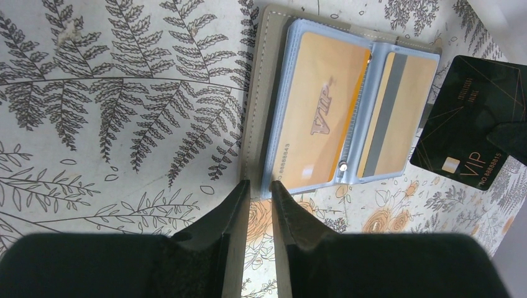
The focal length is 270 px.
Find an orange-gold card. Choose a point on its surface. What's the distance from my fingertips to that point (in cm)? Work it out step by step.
Where the fingertips would meet: at (260, 185), depth ≈ 14.9 cm
Orange-gold card: at (332, 60), depth ≈ 13.8 cm
Forward = object depth − fingertip depth = 13.8 − 14.9 = -1.1 cm
Right of the fingertips ≈ 3.7 cm
Down from the fingertips ≈ -6.6 cm
Total distance = √(forward² + right² + down²) = √((-1.1)² + 3.7² + (-6.6)²) = 7.6 cm
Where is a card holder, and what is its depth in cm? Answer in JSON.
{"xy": [355, 81], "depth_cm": 15.4}
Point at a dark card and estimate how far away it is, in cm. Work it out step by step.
Location: (480, 102)
Opposite edges: (451, 178), (500, 62)
Size in pixels = √((500 − 451)² + (178 − 62)²) = 126 px
Actual size ≈ 8.4 cm
Depth = focal length × actual size ÷ size in pixels = 270 × 8.4 ÷ 126 = 18.0 cm
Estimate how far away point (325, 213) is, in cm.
20.4
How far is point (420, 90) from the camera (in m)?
0.189
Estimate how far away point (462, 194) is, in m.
0.339
